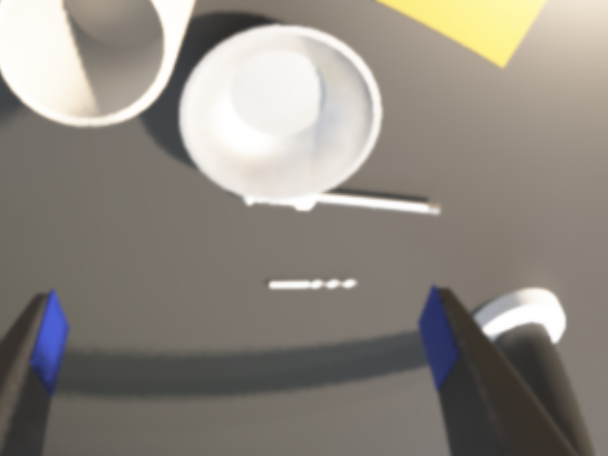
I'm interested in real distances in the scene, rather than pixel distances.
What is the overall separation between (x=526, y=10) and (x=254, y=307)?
274mm

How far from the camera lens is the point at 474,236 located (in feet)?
1.144

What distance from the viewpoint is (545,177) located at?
31.8cm

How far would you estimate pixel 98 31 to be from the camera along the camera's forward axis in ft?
0.744

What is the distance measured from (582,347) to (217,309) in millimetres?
372

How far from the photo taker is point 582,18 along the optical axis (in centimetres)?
24.5

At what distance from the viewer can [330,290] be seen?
0.372m

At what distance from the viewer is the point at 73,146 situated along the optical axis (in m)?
0.273

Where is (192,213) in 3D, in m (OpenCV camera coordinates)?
(-0.070, -0.009, 0.314)

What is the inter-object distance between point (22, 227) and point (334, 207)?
0.209 meters

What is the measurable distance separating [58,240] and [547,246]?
14.03 inches

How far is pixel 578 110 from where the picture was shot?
0.935 feet

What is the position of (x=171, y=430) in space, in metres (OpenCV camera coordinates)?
(-0.139, 0.217, 0.504)

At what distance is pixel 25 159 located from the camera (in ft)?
0.899
